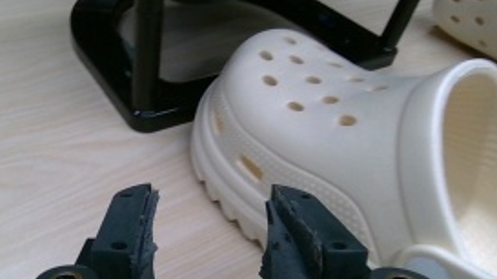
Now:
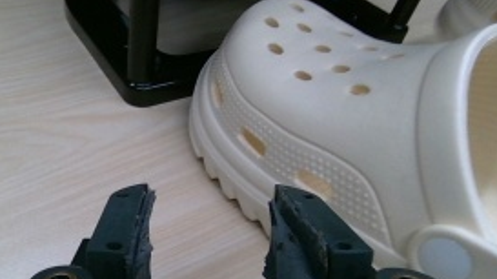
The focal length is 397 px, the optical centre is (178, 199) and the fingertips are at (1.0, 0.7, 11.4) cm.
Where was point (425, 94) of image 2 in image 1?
[405, 126]
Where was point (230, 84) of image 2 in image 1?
[228, 114]
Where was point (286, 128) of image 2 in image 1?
[281, 156]
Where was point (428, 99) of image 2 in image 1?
[407, 131]
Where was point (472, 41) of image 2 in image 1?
[445, 77]
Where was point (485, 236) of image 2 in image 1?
[461, 255]
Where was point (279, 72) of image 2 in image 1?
[273, 102]
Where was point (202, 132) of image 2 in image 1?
[204, 156]
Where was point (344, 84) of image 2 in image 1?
[334, 115]
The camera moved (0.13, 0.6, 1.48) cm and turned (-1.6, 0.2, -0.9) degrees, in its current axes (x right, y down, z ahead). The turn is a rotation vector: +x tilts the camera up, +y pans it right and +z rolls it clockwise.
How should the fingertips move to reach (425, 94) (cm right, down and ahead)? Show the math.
In image 1: (405, 126)
Lens distortion: small
Without the rotation = (405, 126) rotated by (1.6, -0.2, 0.9) degrees = (406, 118)
Shift in y = 118 − 94 = 24 px
Pixels from centre = 118 − 199 = -81 px
Depth = (focal length × move down − pixels from centre × move ahead) ÷ shift = (397 × 0.6 − (-81) × 1.48) ÷ 24 = (238.2 − (-119.88)) ÷ 24 = 358.08 ÷ 24 = 14.9 cm
Right of the camera = (x − centre x) × depth ÷ focal length = (425 − 178) × 14.9 ÷ 397 = 9.3 cm
Down from the camera = (y − centre y) × depth ÷ focal length = (94 − 199) × 14.9 ÷ 397 = -3.9 cm
From the fingertips = (right, down, depth) − fingertips = (9.3, -3.9, 14.9) − (1.0, 0.7, 11.4) = (8.3, -4.6, 3.5) cm
Between the fingers? no
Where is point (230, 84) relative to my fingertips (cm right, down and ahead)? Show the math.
In image 1: (228, 114)
Lens distortion: small
Without the rotation = (228, 114) rotated by (1.6, -0.2, 0.9) degrees = (228, 103)
Shift in y = 103 − 84 = 19 px
Pixels from centre = 103 − 199 = -96 px
Depth = (focal length × move down − pixels from centre × move ahead) ÷ shift = (397 × 0.6 − (-96) × 1.48) ÷ 19 = (238.2 − (-142.08)) ÷ 19 = 380.28 ÷ 19 = 20.0 cm
Right of the camera = (x − centre x) × depth ÷ focal length = (230 − 178) × 20.0 ÷ 397 = 2.6 cm
Down from the camera = (y − centre y) × depth ÷ focal length = (84 − 199) × 20.0 ÷ 397 = -5.8 cm
From the fingertips = (right, down, depth) − fingertips = (2.6, -5.8, 20.0) − (1.0, 0.7, 11.4) = (1.6, -6.5, 8.6) cm
Between the fingers? no
